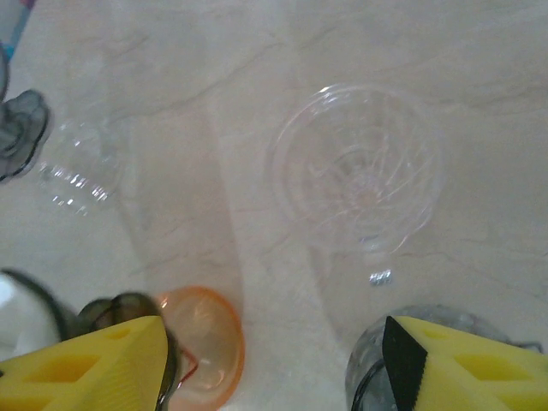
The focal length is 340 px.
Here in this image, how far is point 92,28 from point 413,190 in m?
0.522

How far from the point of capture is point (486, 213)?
23.4 centimetres

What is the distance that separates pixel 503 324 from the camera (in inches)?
8.41

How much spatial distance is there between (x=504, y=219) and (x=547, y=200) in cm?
2.8

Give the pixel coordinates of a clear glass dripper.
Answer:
(355,167)

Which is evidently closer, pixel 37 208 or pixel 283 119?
pixel 283 119

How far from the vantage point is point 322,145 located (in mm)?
299

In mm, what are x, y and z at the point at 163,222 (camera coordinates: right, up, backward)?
(-110, -16, -349)

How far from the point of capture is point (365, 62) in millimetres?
304

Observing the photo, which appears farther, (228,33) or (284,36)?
(228,33)

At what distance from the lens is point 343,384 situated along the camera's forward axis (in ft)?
0.792

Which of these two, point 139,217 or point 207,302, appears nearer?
point 207,302

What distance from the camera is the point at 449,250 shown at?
0.237 m

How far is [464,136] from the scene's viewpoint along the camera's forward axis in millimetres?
253

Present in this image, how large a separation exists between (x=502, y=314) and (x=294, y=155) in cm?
19.6

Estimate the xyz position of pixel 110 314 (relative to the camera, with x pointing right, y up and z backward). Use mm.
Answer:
(-100, -68, -210)

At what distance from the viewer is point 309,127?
0.310 metres

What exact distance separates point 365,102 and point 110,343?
0.913 ft
